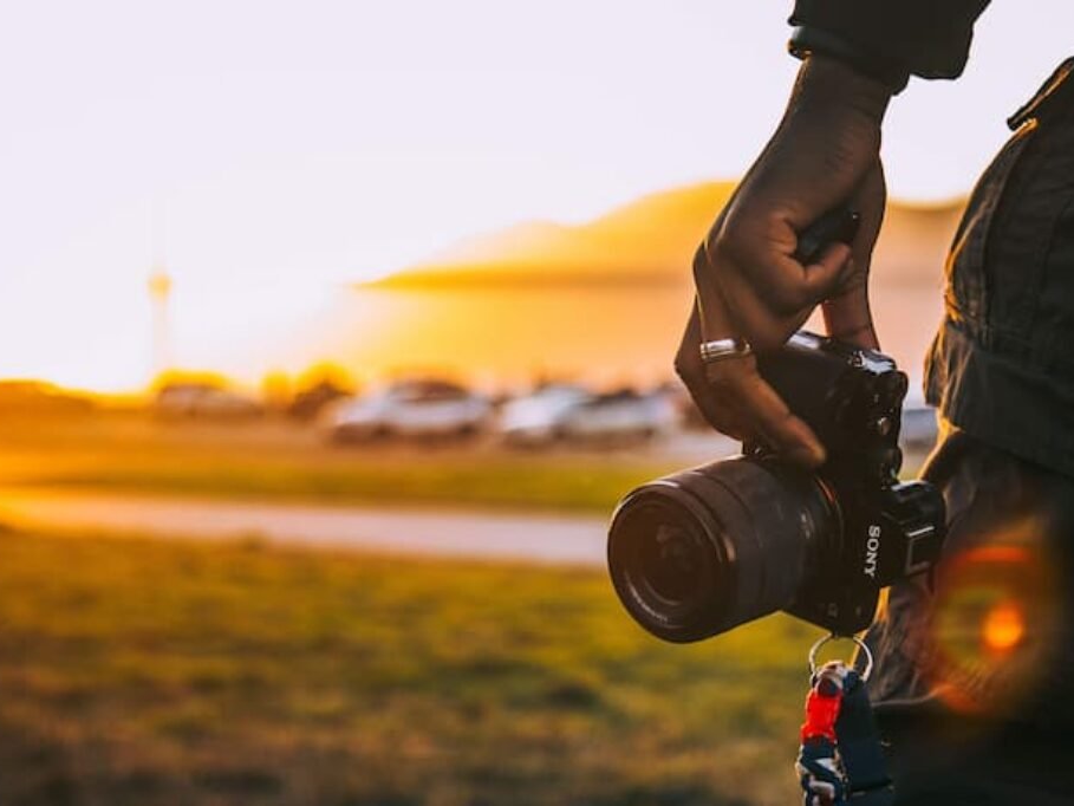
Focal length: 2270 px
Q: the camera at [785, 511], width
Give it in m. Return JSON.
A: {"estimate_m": 0.120}
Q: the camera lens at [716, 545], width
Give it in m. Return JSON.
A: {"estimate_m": 0.065}
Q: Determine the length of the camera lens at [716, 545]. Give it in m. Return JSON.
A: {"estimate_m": 0.095}
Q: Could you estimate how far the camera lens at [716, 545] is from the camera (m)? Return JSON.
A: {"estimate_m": 0.923}
